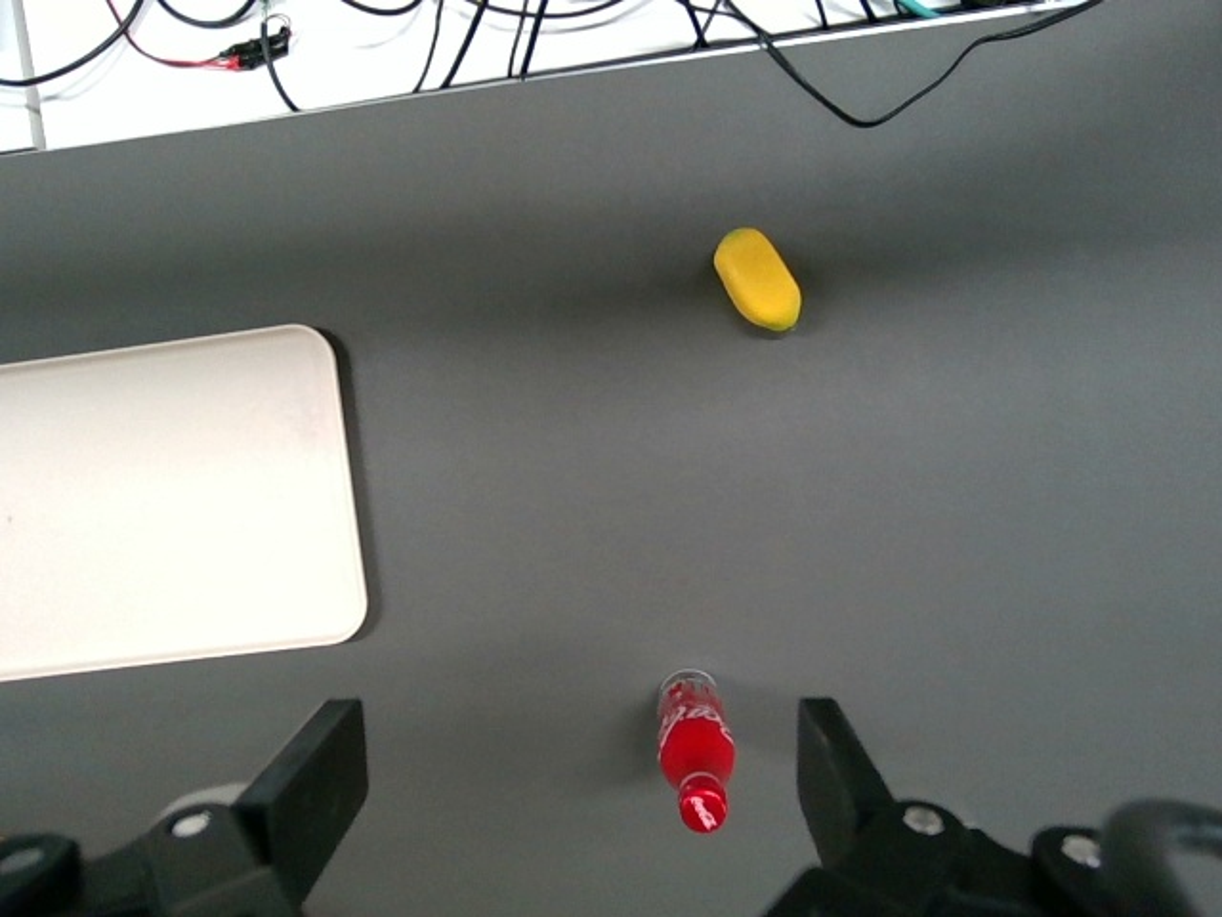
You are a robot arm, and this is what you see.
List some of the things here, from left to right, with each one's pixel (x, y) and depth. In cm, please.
white plastic tray: [189, 499], 62.1 cm
red soda bottle: [695, 746], 47.7 cm

